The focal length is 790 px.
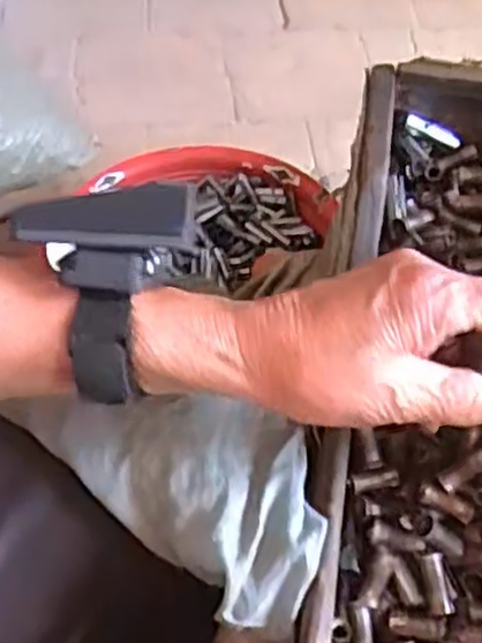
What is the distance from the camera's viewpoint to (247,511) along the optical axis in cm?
36.6

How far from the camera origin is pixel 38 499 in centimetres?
38.5

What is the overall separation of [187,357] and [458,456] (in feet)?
0.469

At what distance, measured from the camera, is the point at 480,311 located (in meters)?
0.317

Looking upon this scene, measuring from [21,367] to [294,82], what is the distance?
3.224ft

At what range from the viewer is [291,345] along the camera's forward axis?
313 mm

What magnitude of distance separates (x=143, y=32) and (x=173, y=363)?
1.096 m

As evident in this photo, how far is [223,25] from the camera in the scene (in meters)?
1.305

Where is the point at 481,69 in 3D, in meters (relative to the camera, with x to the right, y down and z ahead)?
(0.140, -0.147, 0.440)

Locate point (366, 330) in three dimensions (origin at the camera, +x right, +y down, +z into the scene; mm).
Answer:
(49, 2, 312)

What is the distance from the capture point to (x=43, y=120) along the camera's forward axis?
101.3 cm

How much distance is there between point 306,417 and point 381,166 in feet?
0.483

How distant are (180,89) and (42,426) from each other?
36.66 inches

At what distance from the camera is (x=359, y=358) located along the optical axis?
31.2 cm

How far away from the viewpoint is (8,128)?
96.8 cm

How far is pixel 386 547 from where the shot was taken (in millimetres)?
376

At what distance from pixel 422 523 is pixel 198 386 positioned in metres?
0.123

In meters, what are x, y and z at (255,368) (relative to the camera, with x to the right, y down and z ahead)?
(0.006, 0.017, 0.320)
